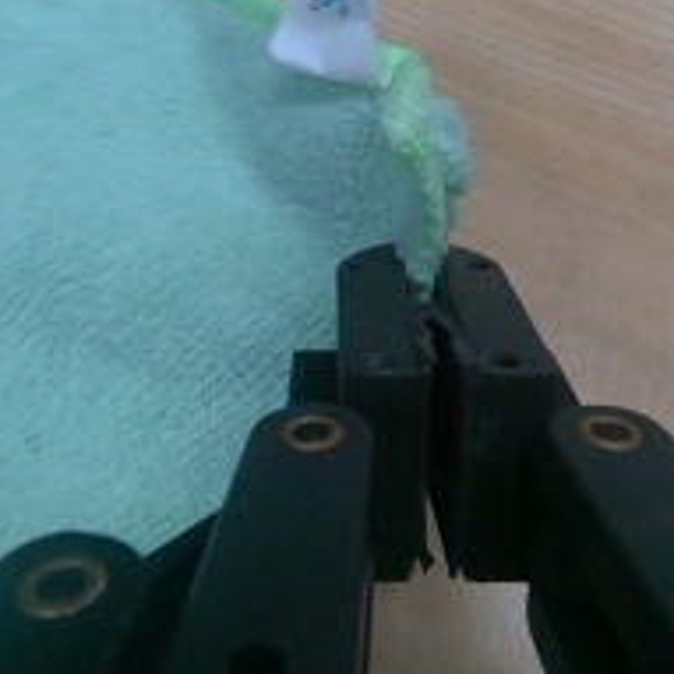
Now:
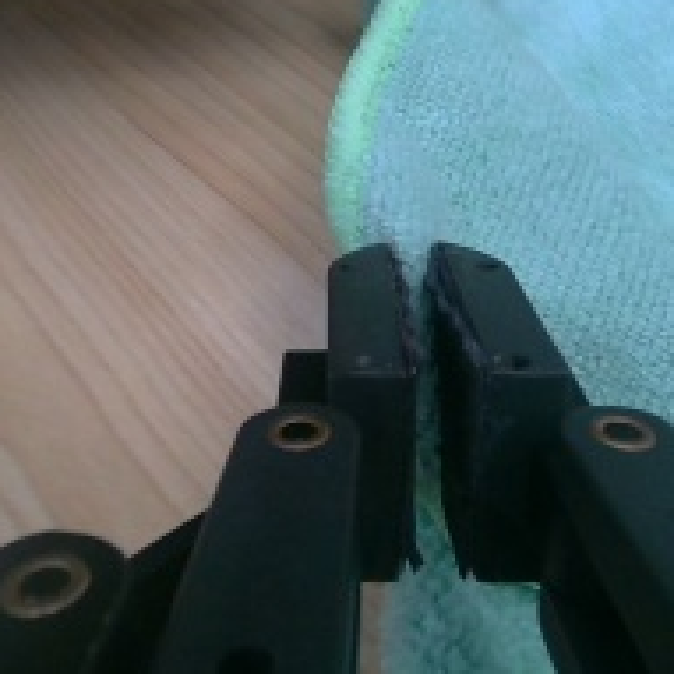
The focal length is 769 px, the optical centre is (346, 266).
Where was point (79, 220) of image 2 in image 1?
out of view
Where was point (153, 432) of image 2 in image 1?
out of view
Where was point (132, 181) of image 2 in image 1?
out of view
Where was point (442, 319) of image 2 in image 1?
on the gripper
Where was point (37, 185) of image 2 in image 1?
out of view
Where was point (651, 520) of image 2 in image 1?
on the gripper
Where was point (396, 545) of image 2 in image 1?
on the gripper
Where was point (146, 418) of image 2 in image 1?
out of view
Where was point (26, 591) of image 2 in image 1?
on the gripper
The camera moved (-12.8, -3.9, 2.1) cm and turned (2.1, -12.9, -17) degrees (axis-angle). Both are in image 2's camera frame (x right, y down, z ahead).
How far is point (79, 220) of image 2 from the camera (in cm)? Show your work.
Match in image 1: out of view, so can't triangulate
Depth by eye ≈ 17.4 cm
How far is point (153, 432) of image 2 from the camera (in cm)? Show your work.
Match in image 1: out of view, so can't triangulate
Depth by eye ≈ 14.4 cm
